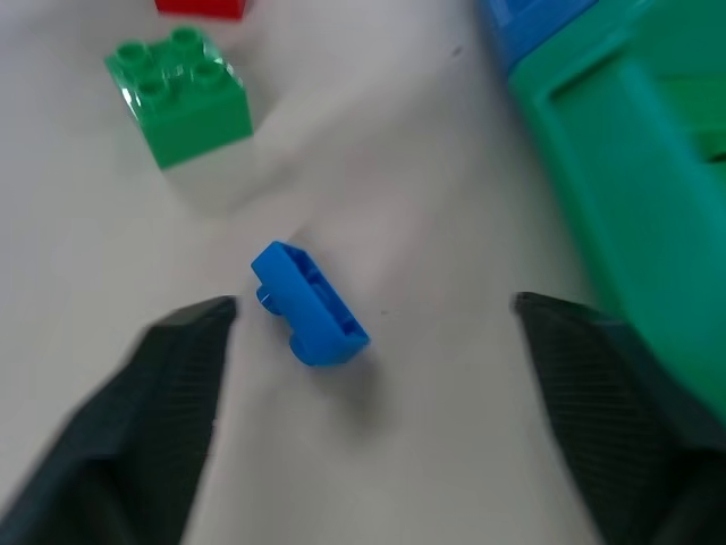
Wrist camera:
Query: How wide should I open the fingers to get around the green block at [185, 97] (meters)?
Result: approx. 0.032 m
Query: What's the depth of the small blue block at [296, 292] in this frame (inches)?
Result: approx. 4.2 in
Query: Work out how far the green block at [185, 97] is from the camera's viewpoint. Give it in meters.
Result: approx. 0.131 m
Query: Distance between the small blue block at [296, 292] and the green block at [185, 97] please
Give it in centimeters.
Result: approx. 7.2 cm
